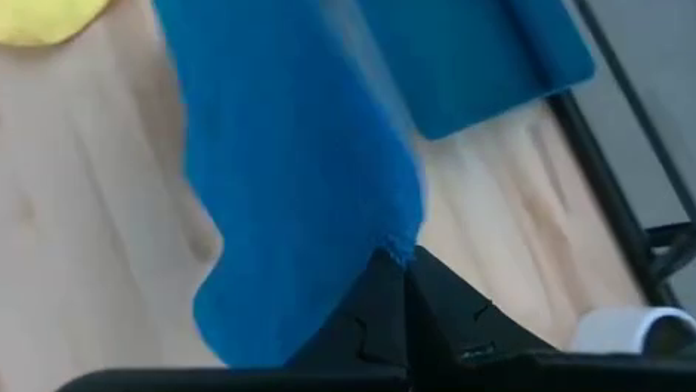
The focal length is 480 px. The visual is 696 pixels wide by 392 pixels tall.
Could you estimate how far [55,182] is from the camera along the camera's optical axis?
0.339 metres

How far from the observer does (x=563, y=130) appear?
0.528m

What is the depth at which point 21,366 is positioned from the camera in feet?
1.005

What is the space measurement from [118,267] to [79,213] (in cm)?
4.8

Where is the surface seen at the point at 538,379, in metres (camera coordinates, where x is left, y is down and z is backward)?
(-0.017, 0.016, -0.043)

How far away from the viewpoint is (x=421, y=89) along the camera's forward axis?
1.546 feet

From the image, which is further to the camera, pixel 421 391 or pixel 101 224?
pixel 101 224

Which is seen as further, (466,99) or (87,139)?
(466,99)

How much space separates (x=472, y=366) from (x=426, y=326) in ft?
0.057

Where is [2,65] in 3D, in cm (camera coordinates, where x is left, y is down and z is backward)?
(25.5, -9.6, -34.6)

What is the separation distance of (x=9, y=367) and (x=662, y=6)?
2.724m

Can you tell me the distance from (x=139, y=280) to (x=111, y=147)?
10.3 cm

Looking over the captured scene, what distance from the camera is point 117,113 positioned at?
365mm

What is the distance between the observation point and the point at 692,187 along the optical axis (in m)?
1.953

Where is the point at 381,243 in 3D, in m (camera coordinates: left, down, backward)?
(-0.008, 0.010, -0.107)

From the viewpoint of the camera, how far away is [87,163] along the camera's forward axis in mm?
350

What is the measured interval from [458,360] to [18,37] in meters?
0.410

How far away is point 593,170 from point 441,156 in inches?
7.27

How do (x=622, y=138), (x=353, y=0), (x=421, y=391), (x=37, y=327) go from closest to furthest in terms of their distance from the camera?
1. (x=421, y=391)
2. (x=37, y=327)
3. (x=353, y=0)
4. (x=622, y=138)

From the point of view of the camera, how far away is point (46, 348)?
0.313 meters

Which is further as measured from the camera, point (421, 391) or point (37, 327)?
point (37, 327)

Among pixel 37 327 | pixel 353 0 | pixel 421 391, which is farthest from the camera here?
pixel 353 0

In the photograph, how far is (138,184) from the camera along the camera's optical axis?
0.359m
